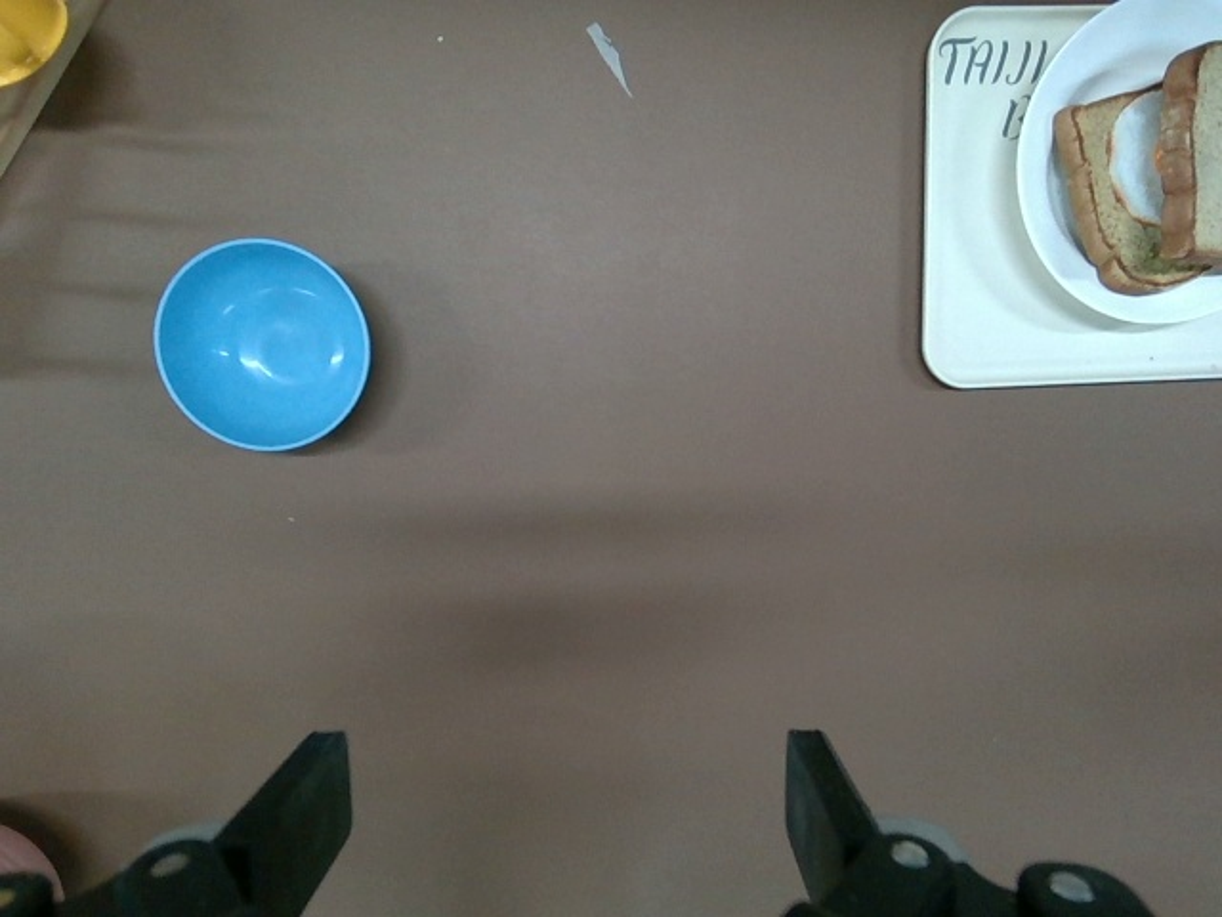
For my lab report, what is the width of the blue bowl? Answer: 0.131 meters
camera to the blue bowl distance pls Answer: 0.506 meters
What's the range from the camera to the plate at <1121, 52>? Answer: 0.518 meters
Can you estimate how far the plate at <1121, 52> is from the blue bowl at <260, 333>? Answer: 0.634 meters
